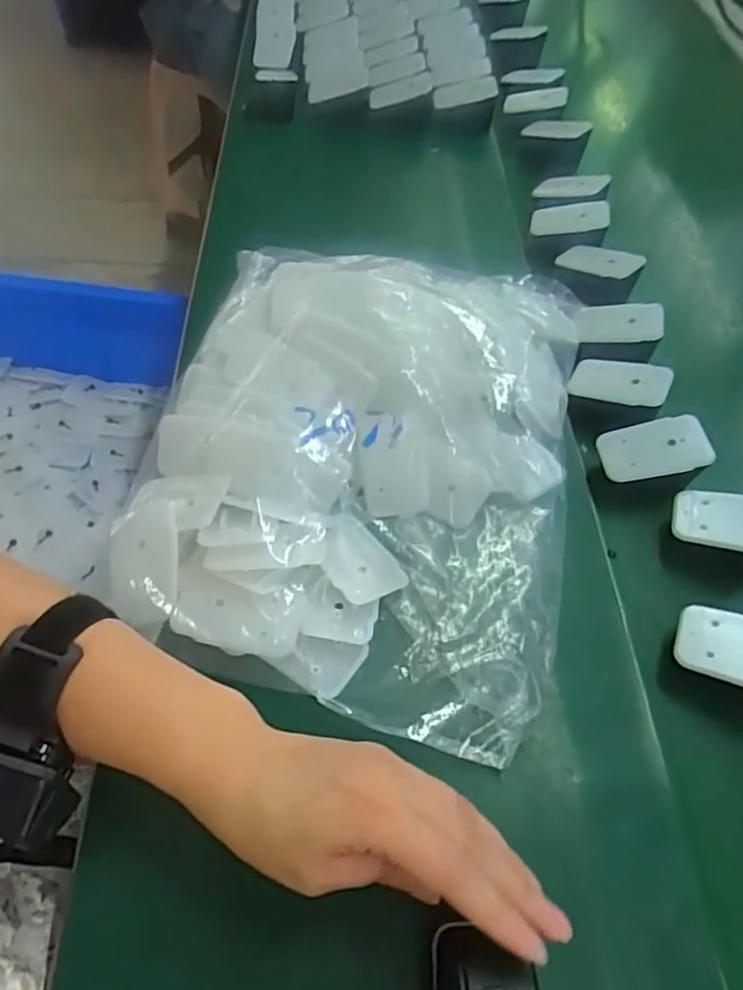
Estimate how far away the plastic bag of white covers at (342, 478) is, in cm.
40.9
